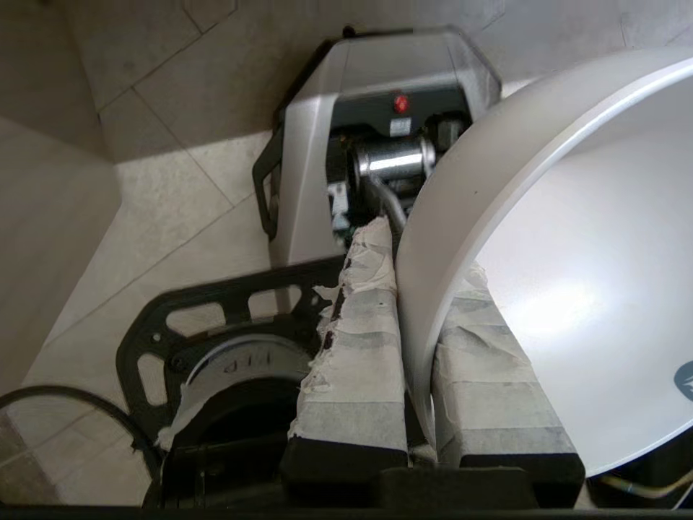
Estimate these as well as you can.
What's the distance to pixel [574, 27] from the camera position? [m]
1.153 m.
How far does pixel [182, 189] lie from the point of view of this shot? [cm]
110.3 cm.
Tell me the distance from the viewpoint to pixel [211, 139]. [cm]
107.6 cm.
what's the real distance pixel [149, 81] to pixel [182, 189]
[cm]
23.5 cm.
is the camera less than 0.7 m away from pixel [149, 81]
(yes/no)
No.
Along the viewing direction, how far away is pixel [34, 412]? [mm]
1207 mm.
